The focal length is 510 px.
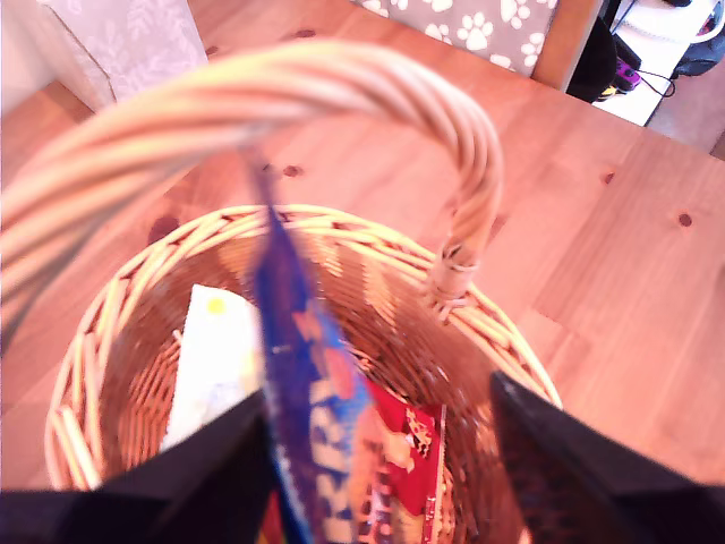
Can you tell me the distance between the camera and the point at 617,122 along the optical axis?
432 mm

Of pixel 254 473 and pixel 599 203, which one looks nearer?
pixel 254 473

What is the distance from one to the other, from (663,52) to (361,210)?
0.918 m

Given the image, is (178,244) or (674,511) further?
(178,244)

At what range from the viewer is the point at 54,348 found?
0.342 m

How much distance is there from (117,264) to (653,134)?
0.434 m

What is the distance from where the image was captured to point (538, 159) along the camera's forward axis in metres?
0.415

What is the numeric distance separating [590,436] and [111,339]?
7.87 inches

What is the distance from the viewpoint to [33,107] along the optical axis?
462 millimetres

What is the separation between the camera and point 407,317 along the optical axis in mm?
256

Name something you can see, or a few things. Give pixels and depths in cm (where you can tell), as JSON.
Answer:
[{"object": "white bag", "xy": [215, 362], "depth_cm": 17.0}, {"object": "red bag", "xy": [402, 436]}]

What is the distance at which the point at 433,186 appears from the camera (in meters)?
0.404

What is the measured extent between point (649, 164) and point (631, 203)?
45 millimetres

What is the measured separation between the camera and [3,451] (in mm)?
309

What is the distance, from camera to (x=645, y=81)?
0.963 meters

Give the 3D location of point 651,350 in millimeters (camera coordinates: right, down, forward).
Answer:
(181, 47, 331)

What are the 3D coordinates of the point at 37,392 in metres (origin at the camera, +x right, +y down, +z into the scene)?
(-0.211, 0.073, 0.327)

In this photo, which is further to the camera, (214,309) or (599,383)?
(599,383)
